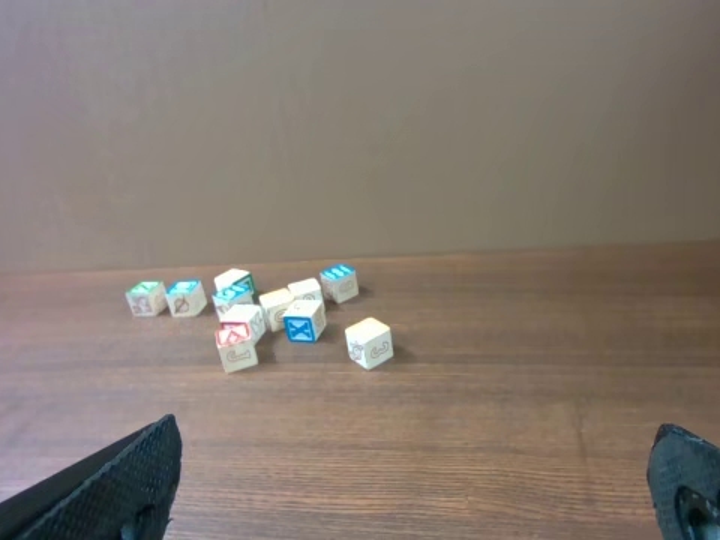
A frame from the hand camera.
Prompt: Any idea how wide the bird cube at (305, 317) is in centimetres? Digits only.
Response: 3.8

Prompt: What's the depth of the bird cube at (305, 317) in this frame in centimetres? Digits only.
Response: 45.8

